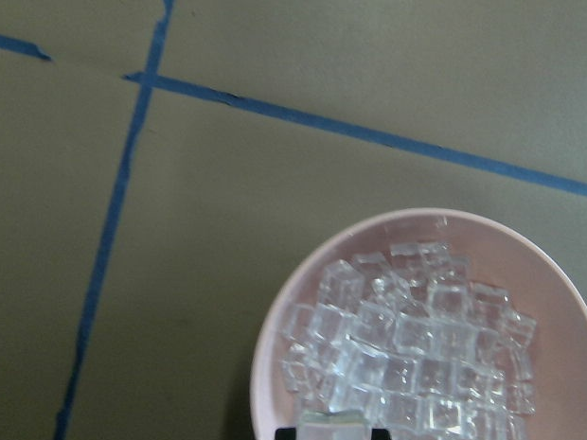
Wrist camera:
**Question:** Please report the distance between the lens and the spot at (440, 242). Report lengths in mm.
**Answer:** 295 millimeters

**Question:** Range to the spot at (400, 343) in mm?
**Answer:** 281 millimeters

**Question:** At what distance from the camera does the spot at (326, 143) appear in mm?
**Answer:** 342 millimeters

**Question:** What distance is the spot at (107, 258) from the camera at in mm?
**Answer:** 331 millimeters

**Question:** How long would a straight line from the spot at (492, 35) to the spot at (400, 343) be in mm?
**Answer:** 256 millimeters

